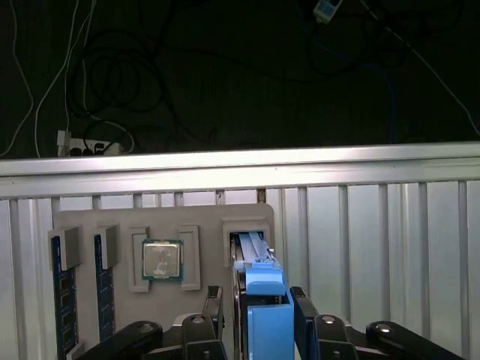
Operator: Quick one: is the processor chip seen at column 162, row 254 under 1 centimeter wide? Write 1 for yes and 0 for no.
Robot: 0
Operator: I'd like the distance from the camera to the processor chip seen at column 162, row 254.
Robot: The processor chip seen at column 162, row 254 sits about 26.7 centimeters away.
